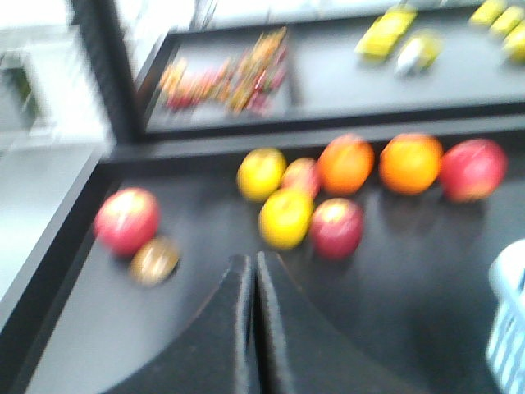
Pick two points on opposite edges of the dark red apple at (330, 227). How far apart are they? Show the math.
True size ≈ 7.5 cm
Opposite edges: (311, 224), (362, 233)
Size in the image = √((362 - 311)² + (233 - 224)²) = 52 px
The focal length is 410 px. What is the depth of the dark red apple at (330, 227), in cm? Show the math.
Distance from the camera = focal length × true size / size in the image = 410 × 7.5 / 52 = 59.1 cm
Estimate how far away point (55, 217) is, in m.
0.64
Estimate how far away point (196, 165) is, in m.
0.80
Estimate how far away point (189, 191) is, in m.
0.79
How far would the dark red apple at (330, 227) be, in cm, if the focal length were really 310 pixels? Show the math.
Distance from the camera = focal length × true size / size in the image = 310 × 7.5 / 52 = 44.7 cm
